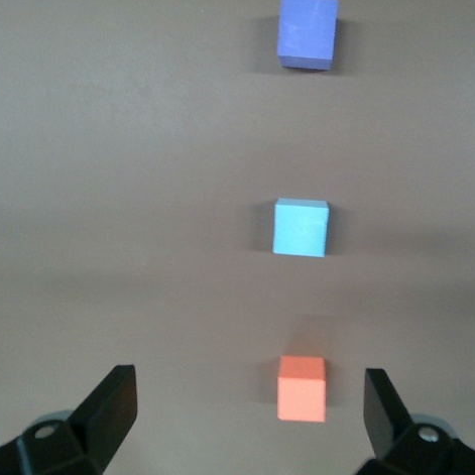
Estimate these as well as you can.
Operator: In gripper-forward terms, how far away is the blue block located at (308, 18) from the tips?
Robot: 28.3 centimetres
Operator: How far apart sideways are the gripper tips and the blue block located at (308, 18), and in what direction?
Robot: 4.4 centimetres to the right
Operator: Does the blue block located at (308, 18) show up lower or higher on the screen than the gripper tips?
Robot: higher
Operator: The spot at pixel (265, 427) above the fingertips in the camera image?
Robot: no
